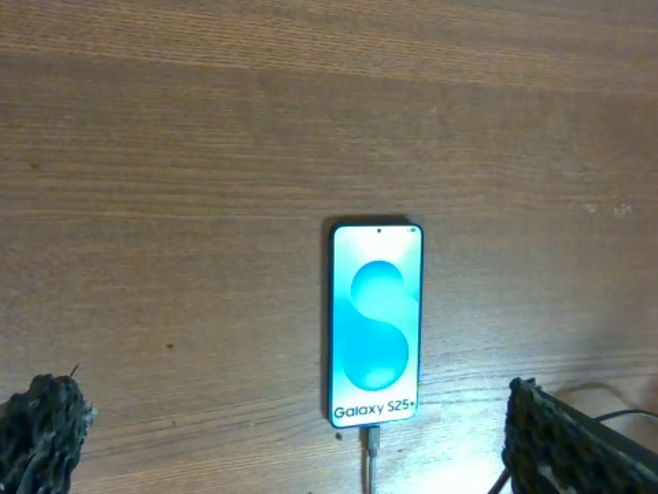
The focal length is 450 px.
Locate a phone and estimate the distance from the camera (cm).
x=379, y=323, 34.5 cm
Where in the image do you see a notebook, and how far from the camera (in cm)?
This photo doesn't show any notebook.
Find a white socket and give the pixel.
I can't answer that: there isn't a white socket in the photo.
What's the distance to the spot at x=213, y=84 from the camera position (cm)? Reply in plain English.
Close to 29.9 cm.
